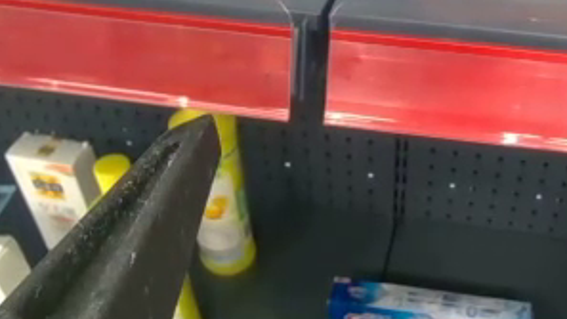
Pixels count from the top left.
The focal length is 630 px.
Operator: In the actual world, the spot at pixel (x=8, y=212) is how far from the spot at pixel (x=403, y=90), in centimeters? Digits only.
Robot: 65.4
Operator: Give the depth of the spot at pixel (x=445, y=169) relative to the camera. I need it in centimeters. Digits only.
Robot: 69.5
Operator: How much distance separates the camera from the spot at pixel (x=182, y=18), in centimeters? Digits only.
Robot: 28.5
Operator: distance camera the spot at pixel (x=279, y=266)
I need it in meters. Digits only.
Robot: 0.699
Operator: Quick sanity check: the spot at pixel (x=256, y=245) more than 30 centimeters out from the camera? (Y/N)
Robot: Y
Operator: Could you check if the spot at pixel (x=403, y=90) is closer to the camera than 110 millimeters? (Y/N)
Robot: N
